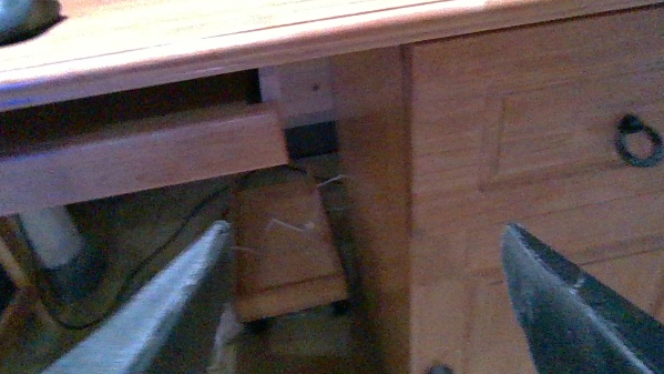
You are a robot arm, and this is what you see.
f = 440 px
- How far laterally do the gripper fingers have to travel to be aligned with the dark grey mouse located at (x=6, y=13)? (Unit: cm)
- Around 26.3cm to the left.
- How far does the arm still need to advance before the fingertips are even with the dark grey mouse located at (x=6, y=13)? (Unit: cm)
- Estimated 27.5cm.
